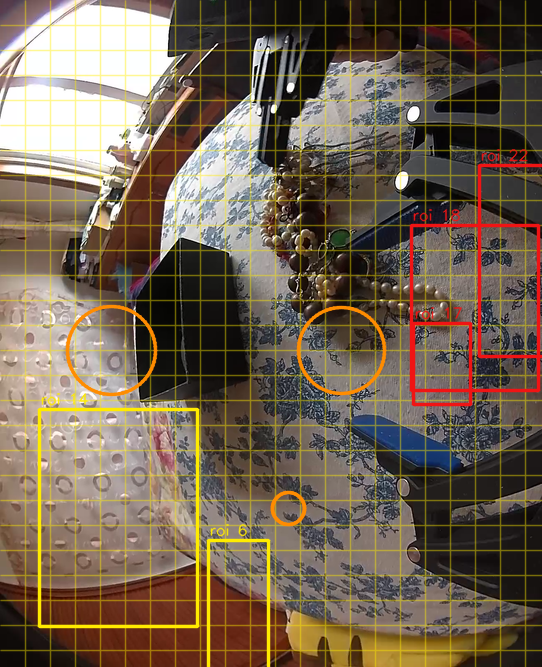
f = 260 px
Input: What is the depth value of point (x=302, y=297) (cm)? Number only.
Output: 15.8
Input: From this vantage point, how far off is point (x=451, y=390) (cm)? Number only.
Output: 10.9
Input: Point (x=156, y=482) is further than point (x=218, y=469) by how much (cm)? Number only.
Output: 81.9
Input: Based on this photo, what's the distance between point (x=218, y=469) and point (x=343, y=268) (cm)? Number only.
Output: 22.5
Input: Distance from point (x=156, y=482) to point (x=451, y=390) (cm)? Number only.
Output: 141.9
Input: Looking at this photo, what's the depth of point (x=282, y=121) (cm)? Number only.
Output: 13.8
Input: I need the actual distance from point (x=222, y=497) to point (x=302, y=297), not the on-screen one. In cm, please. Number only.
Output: 22.4
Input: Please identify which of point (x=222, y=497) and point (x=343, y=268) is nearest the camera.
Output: point (x=343, y=268)
